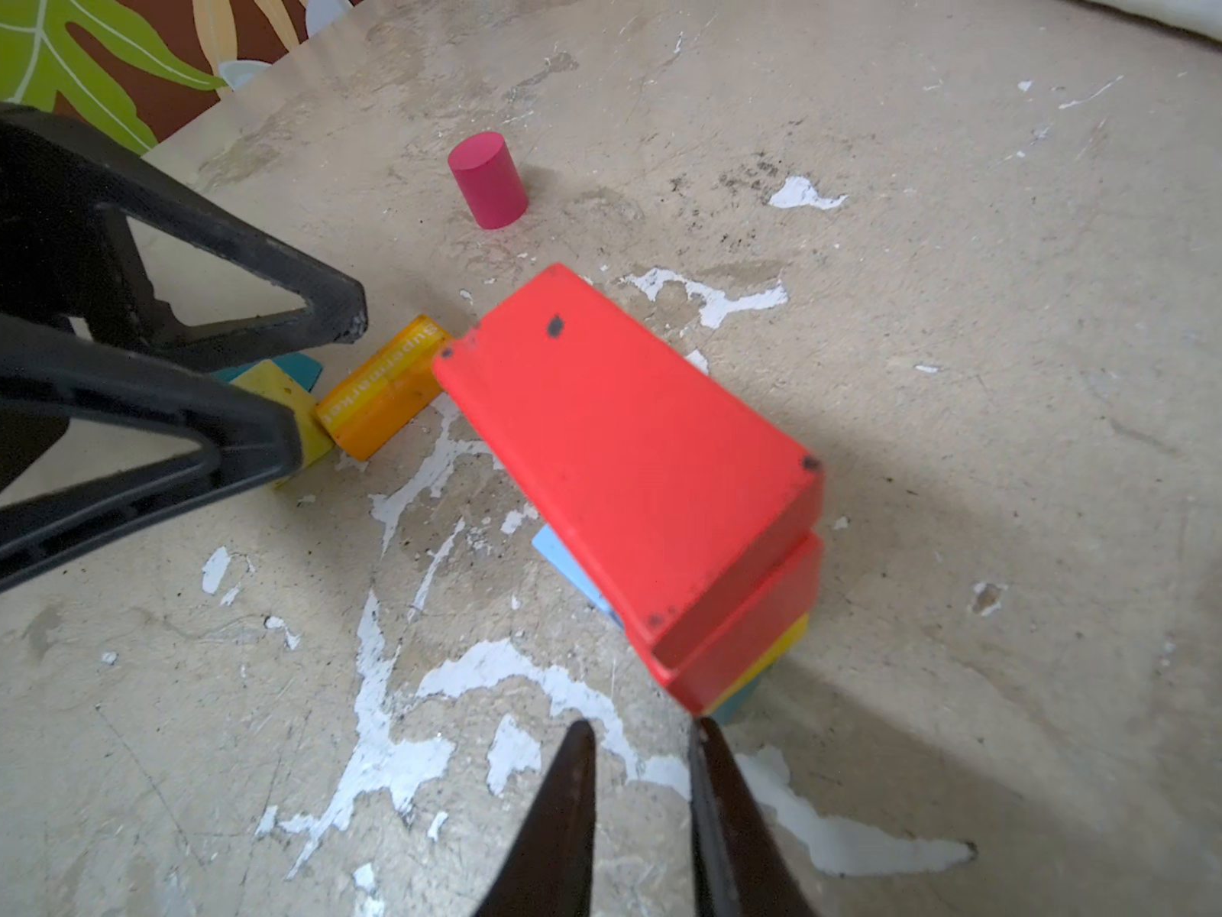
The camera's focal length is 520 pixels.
**Question:** Quick check: width of the yellow block near column 386, row 393? (in m) Tell me briefly.
**Answer:** About 0.03m, judging by the image.

**Question:** Tell me how far into the scene the yellow block near column 386, row 393 sits, measured from the camera. (in m) Tell me briefly.
**Answer:** It's 0.20m away.

**Question:** In the real world, how long is the yellow block near column 386, row 393? (in m) Tell me briefly.
**Answer:** Somewhere around 0.06m.

**Question:** Guess how far the red block near column 676, row 491 is from the lens. (in m) Tell me briefly.
**Answer:** About 0.06m.

